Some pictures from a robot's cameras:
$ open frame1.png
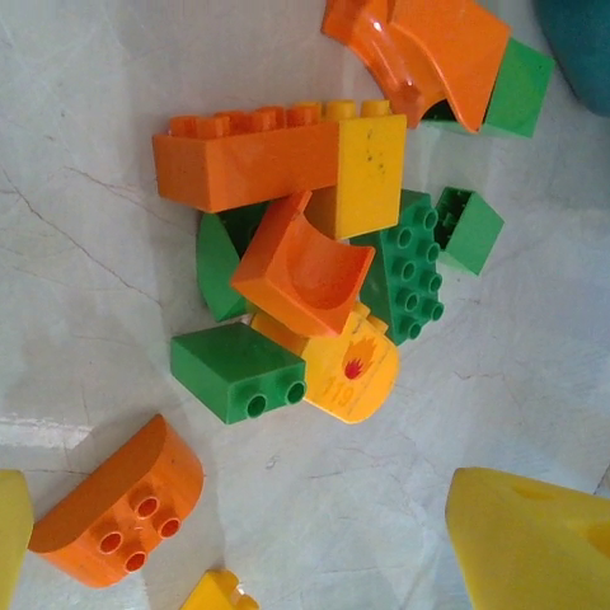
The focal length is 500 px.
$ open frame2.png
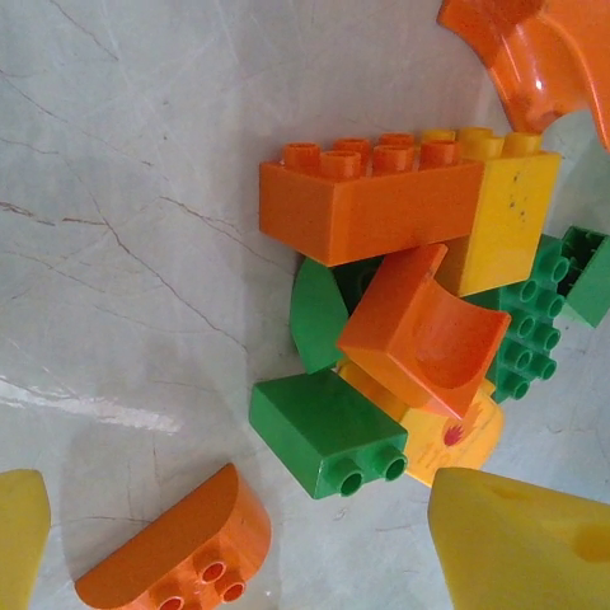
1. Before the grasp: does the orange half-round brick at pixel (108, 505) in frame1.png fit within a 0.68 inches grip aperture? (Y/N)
N
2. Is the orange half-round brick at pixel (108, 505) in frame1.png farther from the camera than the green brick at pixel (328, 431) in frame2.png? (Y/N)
Y
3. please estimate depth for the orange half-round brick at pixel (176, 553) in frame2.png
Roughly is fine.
6 inches
